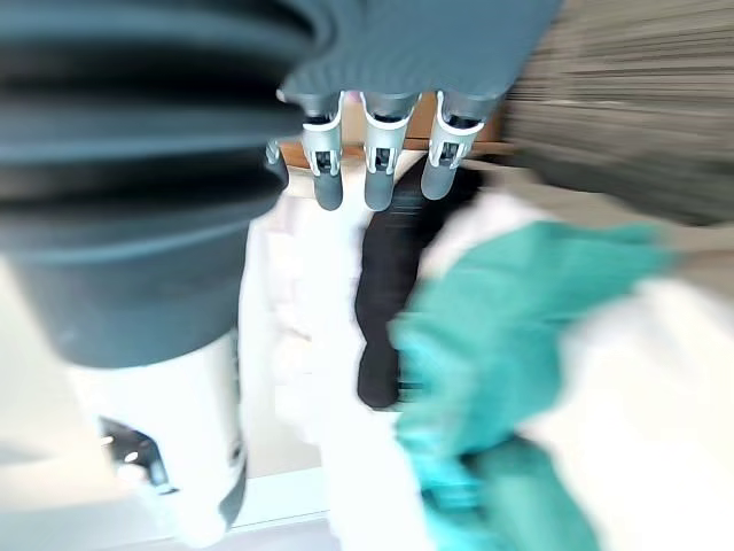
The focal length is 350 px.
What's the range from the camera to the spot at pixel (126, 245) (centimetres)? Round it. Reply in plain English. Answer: 6 cm or so.
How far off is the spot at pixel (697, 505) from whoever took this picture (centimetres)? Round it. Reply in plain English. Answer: I'd estimate 16 cm.
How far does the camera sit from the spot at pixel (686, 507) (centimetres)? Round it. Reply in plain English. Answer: 16 cm or so.
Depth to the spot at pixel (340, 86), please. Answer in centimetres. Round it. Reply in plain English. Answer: Estimated at 7 cm.
